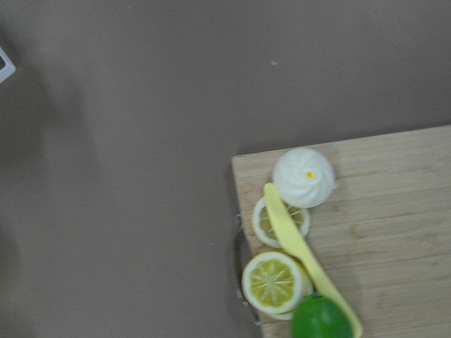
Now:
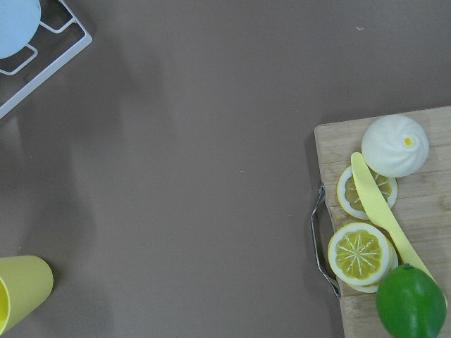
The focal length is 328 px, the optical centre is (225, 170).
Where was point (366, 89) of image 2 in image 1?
[283, 121]
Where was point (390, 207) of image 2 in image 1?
[304, 236]
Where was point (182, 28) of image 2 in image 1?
[105, 61]
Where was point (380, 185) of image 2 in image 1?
[292, 215]
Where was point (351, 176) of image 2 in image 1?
[264, 206]
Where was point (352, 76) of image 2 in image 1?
[269, 108]
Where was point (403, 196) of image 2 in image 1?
[316, 225]
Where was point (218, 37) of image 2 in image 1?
[141, 70]
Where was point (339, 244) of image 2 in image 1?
[253, 273]
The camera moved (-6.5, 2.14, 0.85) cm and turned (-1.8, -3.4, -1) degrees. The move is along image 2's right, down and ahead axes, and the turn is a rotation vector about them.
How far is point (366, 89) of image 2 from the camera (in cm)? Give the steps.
Same point in image 1: (283, 121)
Lens distortion: small
Corrected for the turn = (283, 121) rotated by (1.8, 3.4, 1) degrees = (305, 111)
Disparity in x = 305 - 366 = -61 px
Pixels from centre = 305 - 225 = 80 px
Depth = (focal length · move right - pixels from centre · move ahead) / disparity = (328 · (-6.5) - 80 · 0.85) / (-61) = (-2132 - 68) / (-61) = -2200 / (-61) = 36.1 cm
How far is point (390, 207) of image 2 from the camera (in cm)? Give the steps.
Same point in image 1: (304, 236)
Lens distortion: small
Corrected for the turn = (304, 236) rotated by (1.8, 3.4, 1) degrees = (323, 228)
Disparity in x = 323 - 390 = -67 px
Pixels from centre = 323 - 225 = 98 px
Depth = (focal length · move right - pixels from centre · move ahead) / disparity = (328 · (-6.5) - 98 · 0.85) / (-67) = (-2132 - 83.3) / (-67) = -2215.3 / (-67) = 33.1 cm
